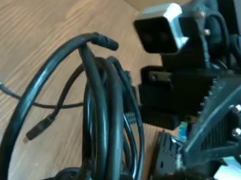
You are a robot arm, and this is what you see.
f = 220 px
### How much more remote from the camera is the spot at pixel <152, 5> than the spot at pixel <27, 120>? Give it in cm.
Roughly 35.4 centimetres farther from the camera.

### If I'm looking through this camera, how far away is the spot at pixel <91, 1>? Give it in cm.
I'd say 68.9 centimetres.

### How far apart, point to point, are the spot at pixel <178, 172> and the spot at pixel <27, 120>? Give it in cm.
Looks like 29.3 centimetres.

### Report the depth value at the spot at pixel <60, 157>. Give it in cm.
42.1 centimetres or so.

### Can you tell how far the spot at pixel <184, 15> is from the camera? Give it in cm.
Maybe 19.8 centimetres.

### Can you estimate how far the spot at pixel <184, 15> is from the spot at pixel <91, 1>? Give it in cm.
Roughly 55.4 centimetres in a straight line.

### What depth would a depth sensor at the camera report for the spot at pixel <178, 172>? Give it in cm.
Roughly 38.6 centimetres.

